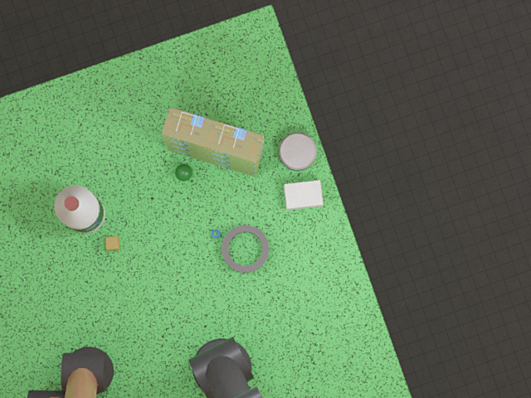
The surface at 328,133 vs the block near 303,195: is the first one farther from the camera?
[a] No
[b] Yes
b
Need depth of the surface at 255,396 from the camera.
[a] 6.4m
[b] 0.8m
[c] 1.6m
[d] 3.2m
d
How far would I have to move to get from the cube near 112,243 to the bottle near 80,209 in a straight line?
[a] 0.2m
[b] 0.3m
b
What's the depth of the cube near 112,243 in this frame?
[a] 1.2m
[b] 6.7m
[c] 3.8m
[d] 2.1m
c
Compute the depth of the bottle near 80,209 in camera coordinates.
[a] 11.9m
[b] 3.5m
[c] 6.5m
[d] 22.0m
b
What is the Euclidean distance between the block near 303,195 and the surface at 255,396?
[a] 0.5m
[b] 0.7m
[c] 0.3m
b
